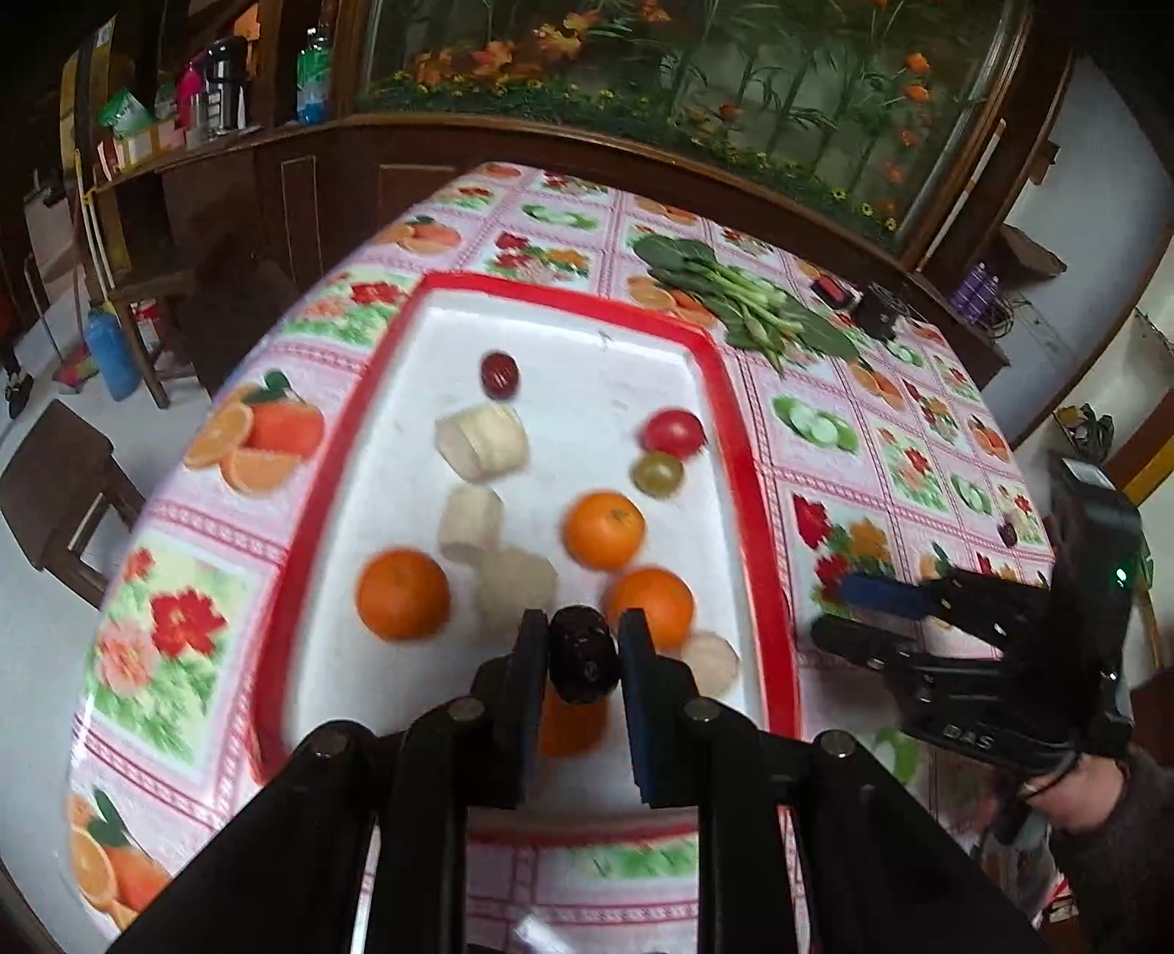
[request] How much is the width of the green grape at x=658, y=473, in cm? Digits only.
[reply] 2.6
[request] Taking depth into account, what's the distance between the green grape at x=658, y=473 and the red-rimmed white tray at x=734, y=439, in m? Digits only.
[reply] 0.058
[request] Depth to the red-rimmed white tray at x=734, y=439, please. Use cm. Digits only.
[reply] 24.4
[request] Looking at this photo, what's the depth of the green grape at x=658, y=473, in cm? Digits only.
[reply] 22.1
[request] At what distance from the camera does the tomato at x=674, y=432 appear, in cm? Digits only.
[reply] 22.9
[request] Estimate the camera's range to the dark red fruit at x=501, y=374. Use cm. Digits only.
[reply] 23.4
